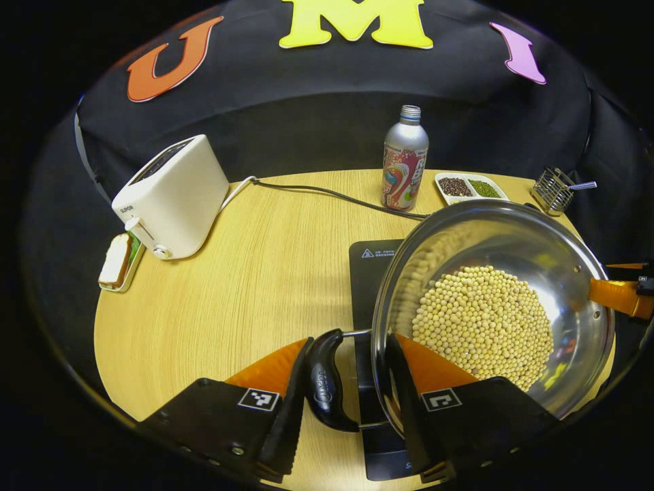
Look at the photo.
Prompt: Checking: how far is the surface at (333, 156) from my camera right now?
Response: Looks like 0.481 meters.

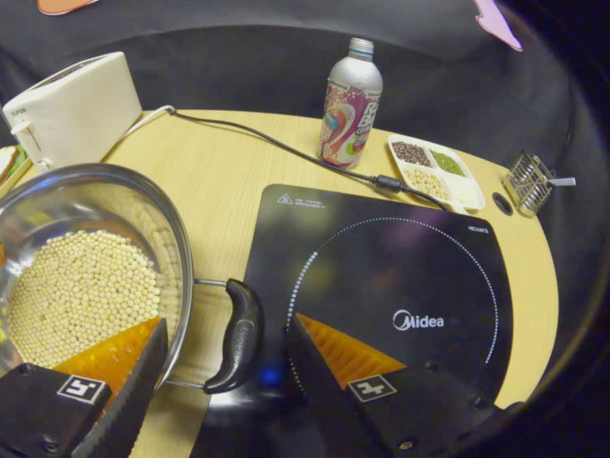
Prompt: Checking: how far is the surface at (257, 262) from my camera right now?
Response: Looks like 0.191 meters.

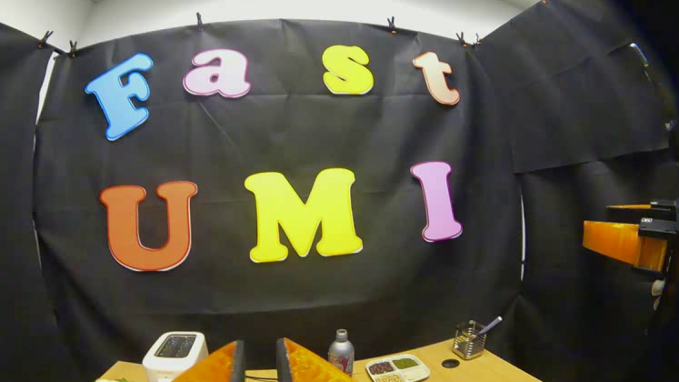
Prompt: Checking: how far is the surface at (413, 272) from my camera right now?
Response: Looks like 0.872 meters.

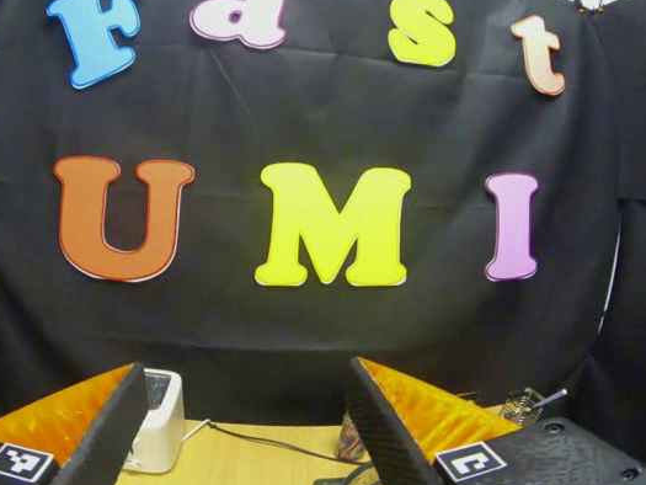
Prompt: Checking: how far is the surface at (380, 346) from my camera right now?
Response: Looks like 0.860 meters.

